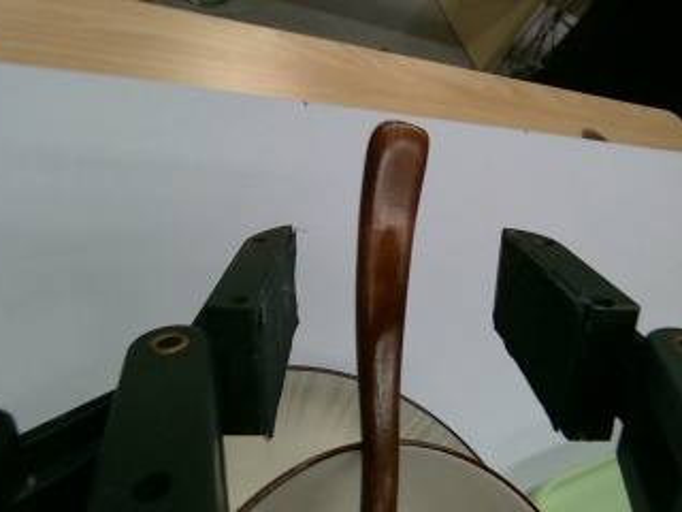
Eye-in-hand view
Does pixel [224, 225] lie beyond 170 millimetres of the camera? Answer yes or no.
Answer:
yes
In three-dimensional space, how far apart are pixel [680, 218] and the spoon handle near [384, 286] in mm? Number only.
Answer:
436
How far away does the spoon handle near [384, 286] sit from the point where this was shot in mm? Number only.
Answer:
109
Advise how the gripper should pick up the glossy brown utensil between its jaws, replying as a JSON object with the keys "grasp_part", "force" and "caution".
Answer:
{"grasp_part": "the upright handle, closing the jaws on its left and right sides", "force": "gentle but firm, since the surface looks smooth and glossy", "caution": "lift slowly and avoid knocking the dishes below"}
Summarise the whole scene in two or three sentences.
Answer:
A black two-jawed gripper is open on either side of an upright, glossy brown handle. Below it are pale dishes with dark rims, and part of a light green item shows at the lower right. They are on a white surface with a light wooden strip along its far edge, and a darker, cluttered area lies beyond.
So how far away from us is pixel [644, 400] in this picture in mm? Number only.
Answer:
68
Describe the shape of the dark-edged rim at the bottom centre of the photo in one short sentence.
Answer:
The rim is curved and looks like part of a circle.
